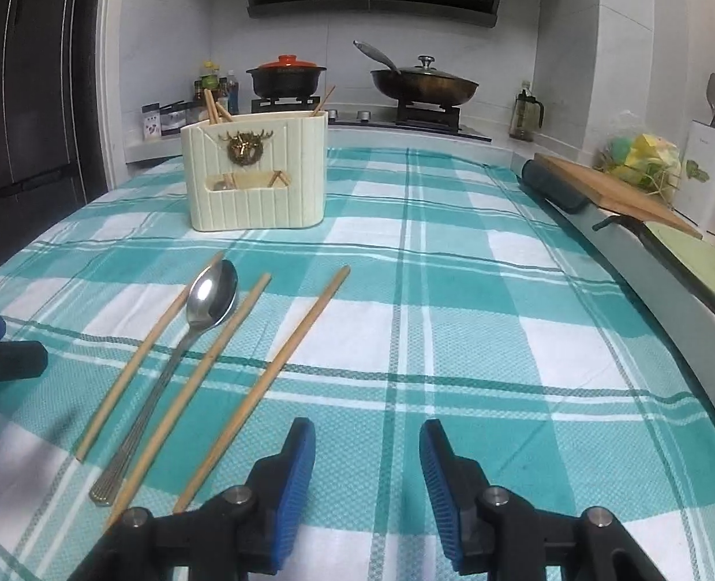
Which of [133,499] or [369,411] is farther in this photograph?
[369,411]

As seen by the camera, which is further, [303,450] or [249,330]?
[249,330]

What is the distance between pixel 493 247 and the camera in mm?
367

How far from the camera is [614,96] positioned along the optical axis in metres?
0.650

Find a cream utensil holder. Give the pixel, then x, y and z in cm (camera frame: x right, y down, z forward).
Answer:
(257, 171), at (-10.4, -12.6, 34.8)

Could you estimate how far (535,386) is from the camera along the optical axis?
197 mm

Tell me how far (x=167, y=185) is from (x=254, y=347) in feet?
1.680

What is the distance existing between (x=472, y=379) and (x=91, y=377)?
250 mm

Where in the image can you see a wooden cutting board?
(614, 188)

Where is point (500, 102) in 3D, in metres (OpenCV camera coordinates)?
(0.529, -0.731, 1.139)

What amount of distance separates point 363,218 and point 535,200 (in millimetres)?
367

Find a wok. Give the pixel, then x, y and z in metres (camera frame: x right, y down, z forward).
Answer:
(424, 85), at (0.173, -0.558, 0.828)

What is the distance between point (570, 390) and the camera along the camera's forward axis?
19.2 cm

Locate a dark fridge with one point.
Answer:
(20, 108)

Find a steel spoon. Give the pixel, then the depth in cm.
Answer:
(210, 292), 24.3 cm

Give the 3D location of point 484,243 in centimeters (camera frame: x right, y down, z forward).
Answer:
(14.0, -5.4, 37.5)

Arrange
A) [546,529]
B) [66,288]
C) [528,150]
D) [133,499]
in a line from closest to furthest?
1. [546,529]
2. [133,499]
3. [66,288]
4. [528,150]

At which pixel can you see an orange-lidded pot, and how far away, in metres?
[285, 76], 0.891 metres

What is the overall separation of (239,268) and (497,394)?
0.235 m

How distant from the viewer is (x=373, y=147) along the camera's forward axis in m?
0.769

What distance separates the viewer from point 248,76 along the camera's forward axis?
117.5 cm

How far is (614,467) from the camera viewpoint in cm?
14.0

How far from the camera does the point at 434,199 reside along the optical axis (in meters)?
0.501
